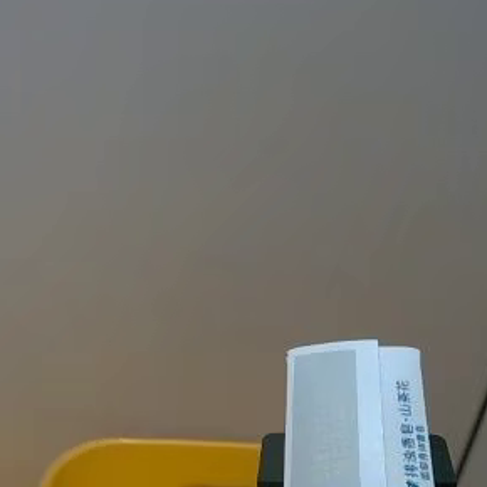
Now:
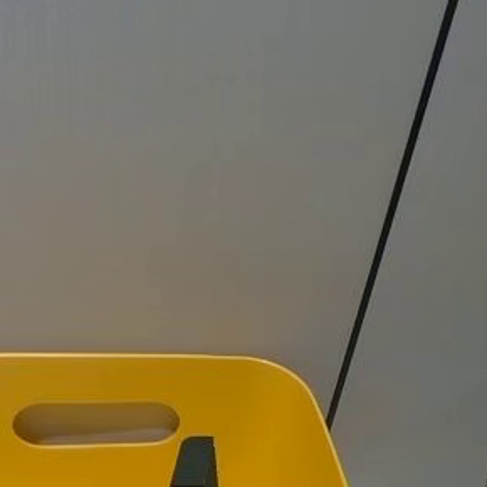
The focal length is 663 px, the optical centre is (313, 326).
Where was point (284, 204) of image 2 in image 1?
[420, 323]
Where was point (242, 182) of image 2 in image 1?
[387, 305]
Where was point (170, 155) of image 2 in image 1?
[330, 283]
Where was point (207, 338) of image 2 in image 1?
hidden
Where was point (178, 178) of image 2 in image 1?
[335, 301]
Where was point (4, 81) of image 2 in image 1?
[209, 227]
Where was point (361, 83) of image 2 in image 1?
out of view
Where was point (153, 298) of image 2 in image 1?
hidden
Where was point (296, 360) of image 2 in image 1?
hidden
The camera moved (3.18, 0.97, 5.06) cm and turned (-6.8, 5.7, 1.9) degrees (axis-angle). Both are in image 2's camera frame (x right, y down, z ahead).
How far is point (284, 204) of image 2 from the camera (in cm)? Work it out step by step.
Match in image 1: (420, 323)
Lens distortion: small
Corrected for the turn = (420, 323) rotated by (6.8, -5.7, -1.9) degrees = (352, 242)
Disparity in x = 352 - 284 = 68 px
Pixels from centre = 352 - 313 = 39 px
Depth = (focal length × move right - pixels from centre × move ahead) / disparity = (663 × 3.18 - 39 × 5.06) / 68 = (2108.34 - 197.34) / 68 = 1911 / 68 = 28.1 cm
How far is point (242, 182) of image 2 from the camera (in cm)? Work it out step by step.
Match in image 1: (387, 305)
Lens distortion: small
Corrected for the turn = (387, 305) rotated by (6.8, -5.7, -1.9) degrees = (319, 225)
Disparity in x = 319 - 242 = 77 px
Pixels from centre = 319 - 313 = 6 px
Depth = (focal length × move right - pixels from centre × move ahead) / disparity = (663 × 3.18 - 6 × 5.06) / 77 = (2108.34 - 30.36) / 77 = 2077.98 / 77 = 27.0 cm
